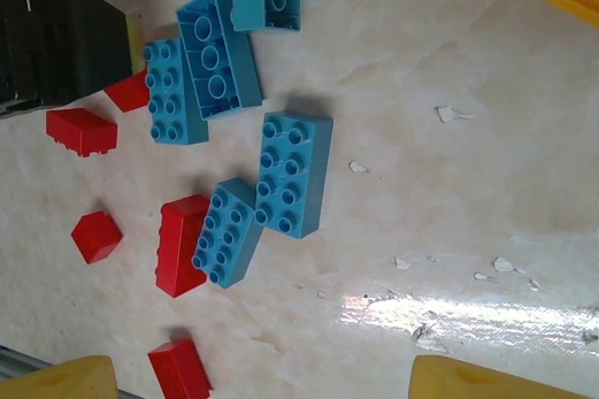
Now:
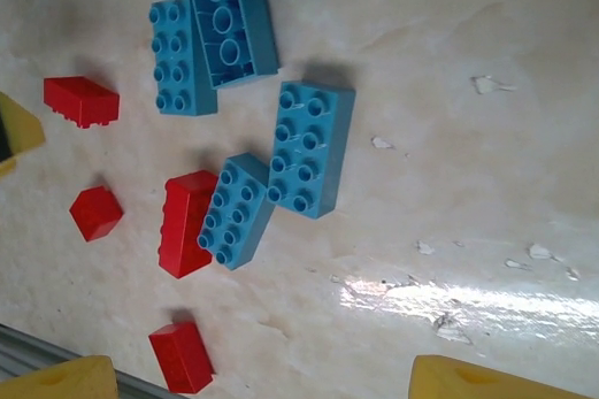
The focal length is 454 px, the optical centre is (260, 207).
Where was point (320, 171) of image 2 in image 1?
[302, 195]
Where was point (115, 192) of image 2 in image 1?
[114, 216]
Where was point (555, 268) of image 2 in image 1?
[518, 280]
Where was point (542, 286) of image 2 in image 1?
[507, 297]
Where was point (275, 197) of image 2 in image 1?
[262, 219]
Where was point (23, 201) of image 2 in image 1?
[26, 226]
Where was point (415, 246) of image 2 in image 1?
[393, 262]
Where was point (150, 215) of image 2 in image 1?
[147, 238]
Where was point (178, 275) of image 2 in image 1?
[174, 294]
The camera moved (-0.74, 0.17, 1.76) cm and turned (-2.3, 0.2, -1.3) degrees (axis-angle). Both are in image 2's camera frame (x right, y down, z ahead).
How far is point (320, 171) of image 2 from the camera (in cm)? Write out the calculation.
Match in image 1: (302, 195)
Lens distortion: small
With the camera's turn undone = (302, 195) rotated by (2.3, -0.2, 1.3) degrees = (301, 178)
Disparity in x = 301 - 320 = -19 px
Pixels from centre = 301 - 260 = 41 px
Depth = (focal length · move right - pixels from centre · move ahead) / disparity = (454 · (-0.74) - 41 · 1.76) / (-19) = (-335.96 - 72.16) / (-19) = -408.12 / (-19) = 21.5 cm
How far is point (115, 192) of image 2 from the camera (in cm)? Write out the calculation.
Match in image 1: (114, 216)
Lens distortion: small
With the camera's turn undone = (114, 216) rotated by (2.3, -0.2, 1.3) degrees = (112, 194)
Disparity in x = 112 - 115 = -3 px, too small to triangulate
Estimated depth ≈ 36.2 cm
